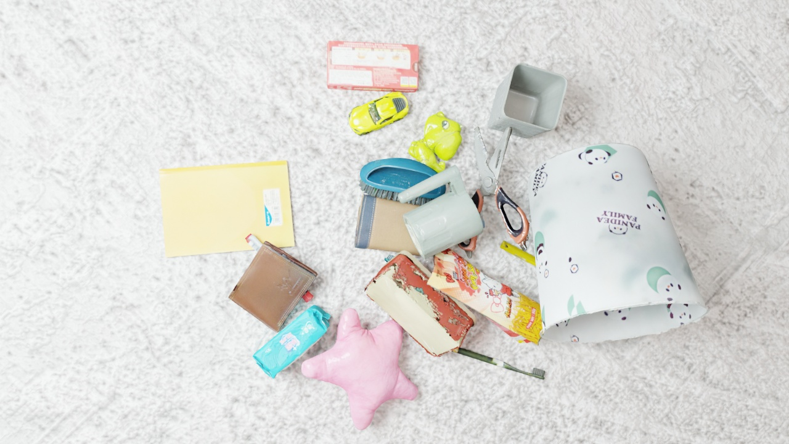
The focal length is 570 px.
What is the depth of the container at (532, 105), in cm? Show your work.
Endpoints: (537, 68), (518, 136)
Actual size ≈ 11.6 cm
Size in pixels = √((537 − 518)² + (136 − 68)²) = 71 px
Depth = focal length × actual size ÷ size in pixels = 570 × 11.6 ÷ 71 = 93.1 cm
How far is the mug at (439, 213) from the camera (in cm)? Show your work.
Endpoints: (424, 179), (456, 245)
Actual size ≈ 11.4 cm
Size in pixels = √((456 − 424)² + (245 − 179)²) = 73 px
Depth = focal length × actual size ÷ size in pixels = 570 × 11.4 ÷ 73 = 89.0 cm
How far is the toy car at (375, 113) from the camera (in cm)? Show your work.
Endpoints: (349, 126), (408, 101)
Actual size ≈ 10.5 cm
Size in pixels = √((408 − 349)² + (126 − 101)²) = 64 px
Depth = focal length × actual size ÷ size in pixels = 570 × 10.5 ÷ 64 = 93.5 cm
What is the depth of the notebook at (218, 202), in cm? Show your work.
Endpoints: (162, 213), (291, 202)
Actual size ≈ 21.1 cm
Size in pixels = √((291 − 162)² + (213 − 202)²) = 129 px
Depth = focal length × actual size ÷ size in pixels = 570 × 21.1 ÷ 129 = 93.2 cm
